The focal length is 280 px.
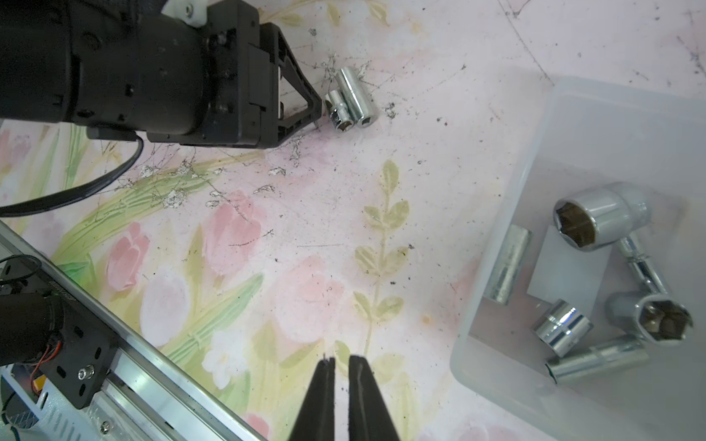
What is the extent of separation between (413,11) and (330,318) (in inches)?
9.83

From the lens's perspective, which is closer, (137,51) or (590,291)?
(137,51)

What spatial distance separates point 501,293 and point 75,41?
239 mm

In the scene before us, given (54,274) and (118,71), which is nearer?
(118,71)

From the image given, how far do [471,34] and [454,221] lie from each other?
0.141 meters

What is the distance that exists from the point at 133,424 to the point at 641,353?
38.9 cm

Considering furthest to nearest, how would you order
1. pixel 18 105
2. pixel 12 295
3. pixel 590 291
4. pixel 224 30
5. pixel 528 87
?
pixel 12 295
pixel 528 87
pixel 590 291
pixel 224 30
pixel 18 105

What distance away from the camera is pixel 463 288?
207mm

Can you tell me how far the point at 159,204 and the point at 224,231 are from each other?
8.8cm

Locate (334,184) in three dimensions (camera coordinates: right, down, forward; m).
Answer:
(-0.016, -0.029, 0.240)

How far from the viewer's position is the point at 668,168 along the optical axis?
187 millimetres

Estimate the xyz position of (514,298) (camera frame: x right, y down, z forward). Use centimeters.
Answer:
(10.8, 4.9, 19.7)

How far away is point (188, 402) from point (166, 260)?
0.124 m

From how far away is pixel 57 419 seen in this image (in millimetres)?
274

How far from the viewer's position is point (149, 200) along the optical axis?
0.289 m

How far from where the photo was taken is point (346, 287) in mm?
227

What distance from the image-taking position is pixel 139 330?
0.271 metres

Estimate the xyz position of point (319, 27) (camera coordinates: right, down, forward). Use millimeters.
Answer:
(-32, -171, 263)

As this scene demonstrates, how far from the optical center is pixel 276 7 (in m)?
0.278

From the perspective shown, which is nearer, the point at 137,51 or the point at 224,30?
the point at 137,51

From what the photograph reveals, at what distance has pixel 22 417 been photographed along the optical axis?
0.926ft

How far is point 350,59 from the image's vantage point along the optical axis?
25.0 cm

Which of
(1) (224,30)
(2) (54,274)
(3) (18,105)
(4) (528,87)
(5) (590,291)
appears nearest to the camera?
(3) (18,105)
